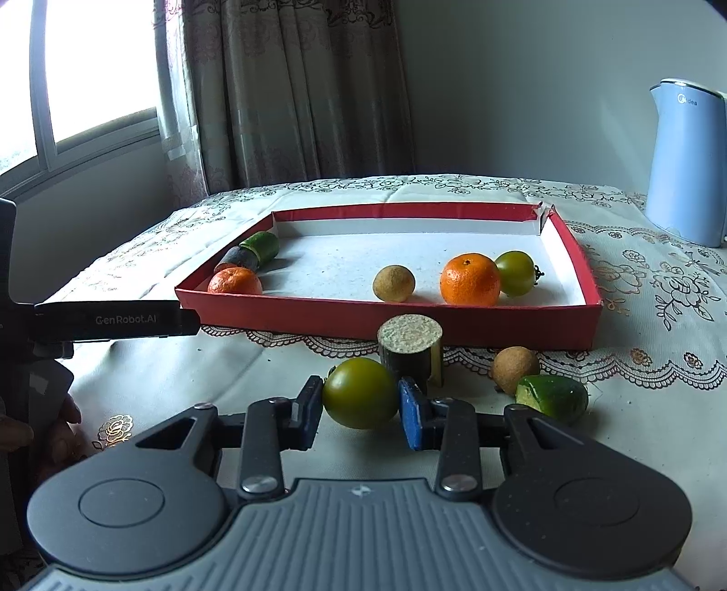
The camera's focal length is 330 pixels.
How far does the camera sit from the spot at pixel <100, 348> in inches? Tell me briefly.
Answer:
Around 9.8 inches.
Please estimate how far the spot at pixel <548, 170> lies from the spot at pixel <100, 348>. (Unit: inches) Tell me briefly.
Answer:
Best guess: 46.8 inches.
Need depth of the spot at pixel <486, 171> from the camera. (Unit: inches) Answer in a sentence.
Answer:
The spot at pixel <486, 171> sits about 43.1 inches away.
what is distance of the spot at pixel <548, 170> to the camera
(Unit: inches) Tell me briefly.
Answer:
Depth: 36.4 inches.
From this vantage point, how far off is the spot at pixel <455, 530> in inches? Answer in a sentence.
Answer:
That's 1.7 inches.
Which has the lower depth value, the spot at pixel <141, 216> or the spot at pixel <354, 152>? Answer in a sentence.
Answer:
The spot at pixel <141, 216> is closer to the camera.
